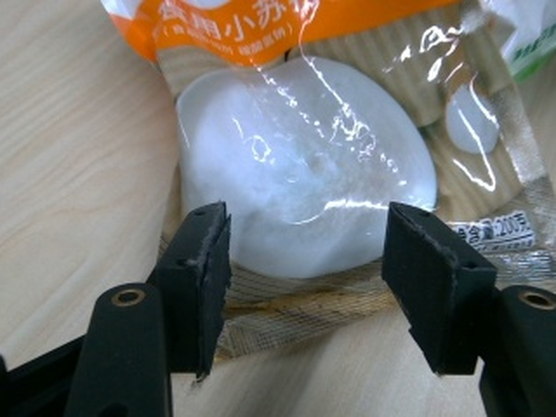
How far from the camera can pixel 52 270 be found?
134 mm

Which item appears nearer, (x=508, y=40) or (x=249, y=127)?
(x=249, y=127)

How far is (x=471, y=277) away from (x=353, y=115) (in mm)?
81

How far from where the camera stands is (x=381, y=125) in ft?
0.436

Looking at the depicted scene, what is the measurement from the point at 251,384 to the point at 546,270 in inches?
4.15

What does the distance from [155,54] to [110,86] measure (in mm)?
60

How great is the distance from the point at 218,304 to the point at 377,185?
0.219 feet

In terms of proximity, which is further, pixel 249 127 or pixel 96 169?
pixel 96 169

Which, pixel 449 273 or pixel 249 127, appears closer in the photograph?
pixel 449 273

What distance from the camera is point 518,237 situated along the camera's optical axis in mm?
127

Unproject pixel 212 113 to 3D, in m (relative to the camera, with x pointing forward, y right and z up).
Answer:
(0.122, -0.021, 0.031)

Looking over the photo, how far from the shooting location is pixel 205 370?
0.246ft

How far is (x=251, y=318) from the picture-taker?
0.403ft

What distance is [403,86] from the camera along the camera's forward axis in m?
0.141

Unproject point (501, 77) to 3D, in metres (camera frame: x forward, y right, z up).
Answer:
(0.142, 0.084, 0.049)

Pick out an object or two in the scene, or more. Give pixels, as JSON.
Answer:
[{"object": "clear bun packet", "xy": [315, 164]}]

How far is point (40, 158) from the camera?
158mm

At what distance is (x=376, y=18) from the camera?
14.7 centimetres
